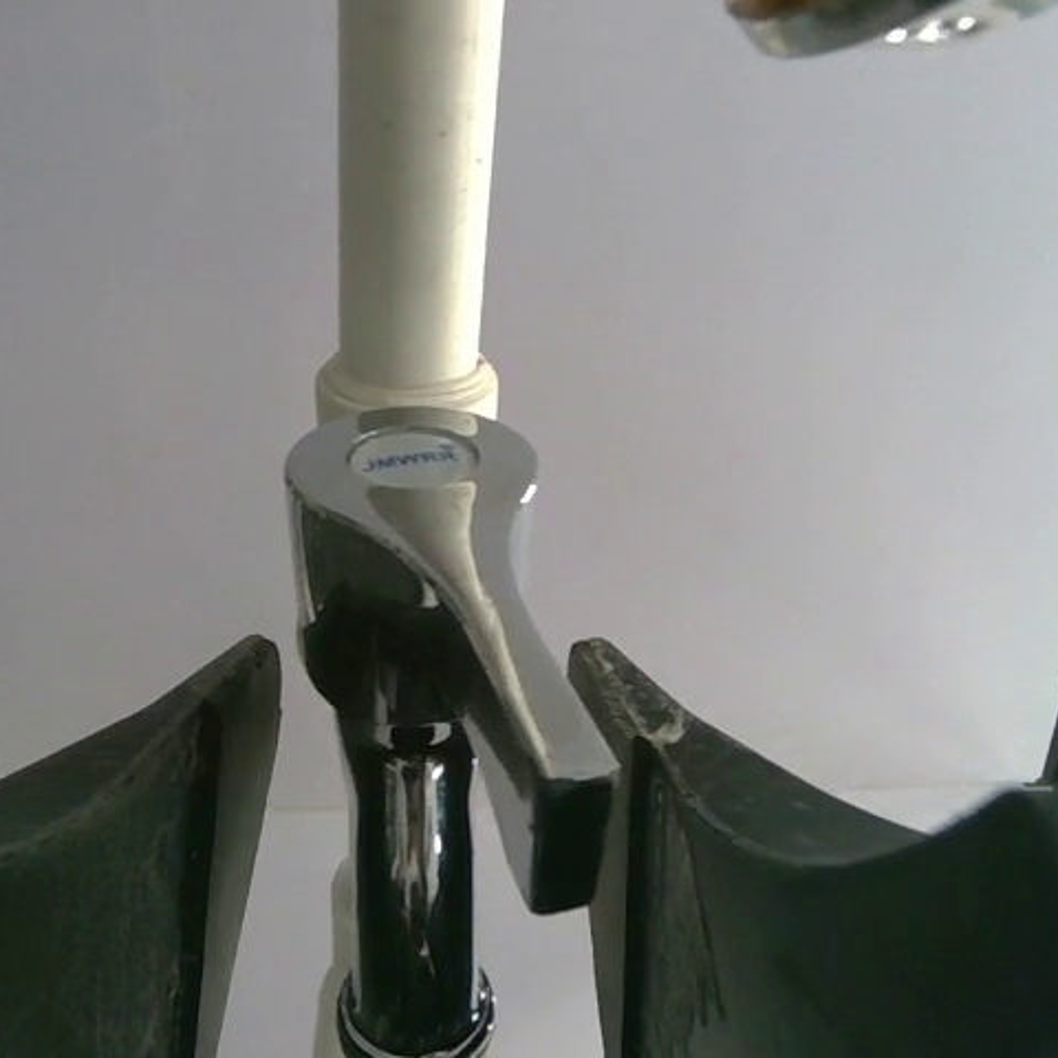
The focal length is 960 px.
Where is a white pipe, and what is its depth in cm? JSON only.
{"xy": [417, 49], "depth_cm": 13.0}
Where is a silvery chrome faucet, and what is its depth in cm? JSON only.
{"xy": [411, 534], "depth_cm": 9.7}
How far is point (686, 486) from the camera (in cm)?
67.1
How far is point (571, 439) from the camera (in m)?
0.648
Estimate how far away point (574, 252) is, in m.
0.593
